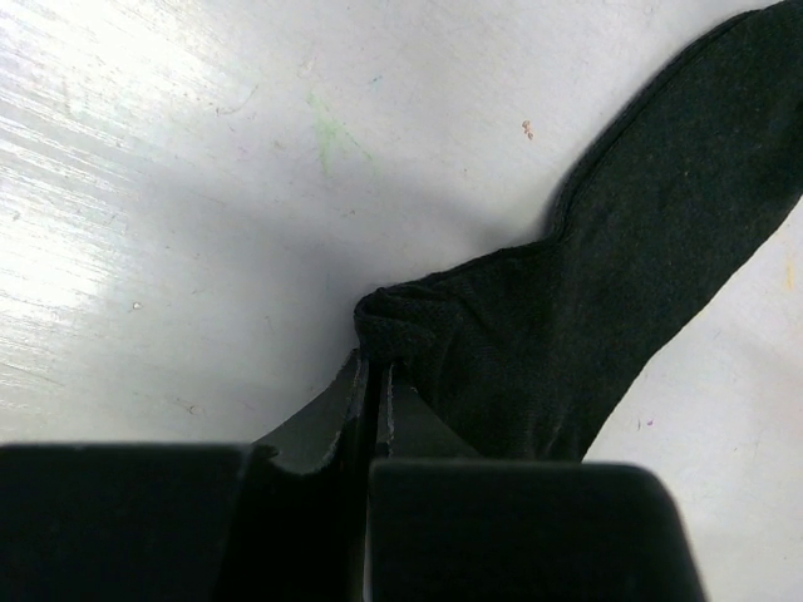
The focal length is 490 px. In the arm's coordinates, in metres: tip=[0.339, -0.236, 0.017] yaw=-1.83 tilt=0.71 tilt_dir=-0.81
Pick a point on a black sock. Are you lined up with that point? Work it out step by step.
Black sock: at (525, 341)
Going straight down, the gripper lands at: (370, 352)
Error right in the image: about 0.055 m
Error up in the image: about -0.002 m
Image right, in the arm's axes = (cos(yaw), sin(yaw)) = (cos(-1.83), sin(-1.83)) = (-0.256, -0.967)
Image up, in the arm's axes = (-sin(yaw), cos(yaw)) = (0.967, -0.256)
Move = error right * image right + error up * image up = 0.055 * (-0.256, -0.967) + (-0.002) * (0.967, -0.256) = (-0.016, -0.053) m
Goal = tip + move = (0.339, -0.236) + (-0.016, -0.053) = (0.323, -0.289) m
Length of the move = sqrt((-0.016)^2 + (-0.053)^2) = 0.055 m
Lined up (within 0.02 m)? 0.055 >= 0.02, so no
